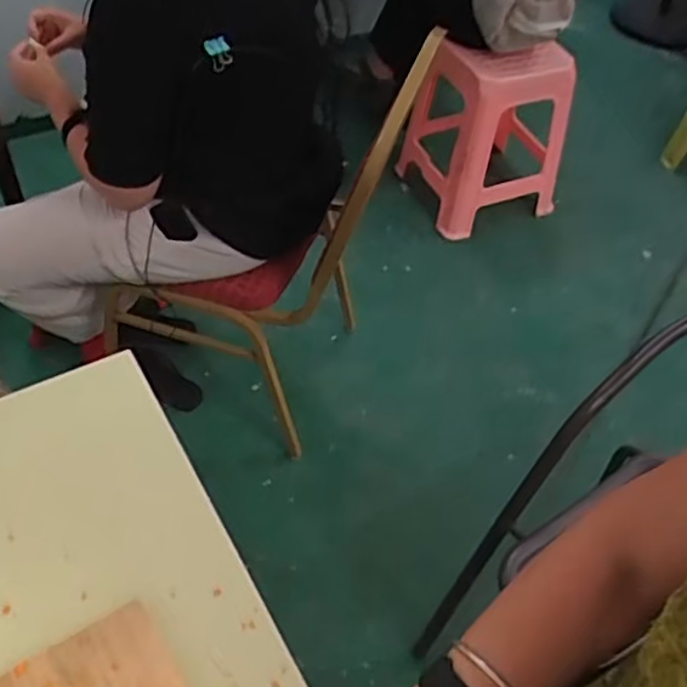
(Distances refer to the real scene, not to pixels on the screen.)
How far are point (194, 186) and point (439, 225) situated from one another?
86.5 centimetres

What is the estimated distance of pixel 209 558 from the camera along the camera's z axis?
65.2 cm

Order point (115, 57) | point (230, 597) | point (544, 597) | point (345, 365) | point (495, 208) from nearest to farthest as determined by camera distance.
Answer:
point (544, 597) < point (230, 597) < point (115, 57) < point (345, 365) < point (495, 208)

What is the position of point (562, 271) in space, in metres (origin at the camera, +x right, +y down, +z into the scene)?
(0.567, -0.187, 1.839)

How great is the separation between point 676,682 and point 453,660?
0.184 metres

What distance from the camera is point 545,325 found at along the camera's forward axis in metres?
1.748

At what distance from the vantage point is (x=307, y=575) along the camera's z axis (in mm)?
1302

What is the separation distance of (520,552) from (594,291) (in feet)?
3.256

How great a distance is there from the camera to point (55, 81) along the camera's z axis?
105.8 centimetres

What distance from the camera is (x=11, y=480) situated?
69.0 centimetres

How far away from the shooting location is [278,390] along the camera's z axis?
1.399 metres

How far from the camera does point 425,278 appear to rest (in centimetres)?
179.9

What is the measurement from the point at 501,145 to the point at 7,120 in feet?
4.467

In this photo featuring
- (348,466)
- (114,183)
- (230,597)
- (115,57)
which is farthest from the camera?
(348,466)

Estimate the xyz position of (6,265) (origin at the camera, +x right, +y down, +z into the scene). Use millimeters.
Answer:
(-543, -126, 1145)

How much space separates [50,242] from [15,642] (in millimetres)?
696

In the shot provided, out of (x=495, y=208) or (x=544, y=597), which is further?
(x=495, y=208)

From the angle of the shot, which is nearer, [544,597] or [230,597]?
[544,597]

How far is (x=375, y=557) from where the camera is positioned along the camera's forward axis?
1.332 meters

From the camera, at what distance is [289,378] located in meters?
1.556

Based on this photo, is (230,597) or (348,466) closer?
(230,597)

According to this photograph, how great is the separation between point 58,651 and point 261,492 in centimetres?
86.1

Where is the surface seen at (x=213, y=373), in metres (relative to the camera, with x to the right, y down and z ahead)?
(-0.289, 0.066, 1.573)
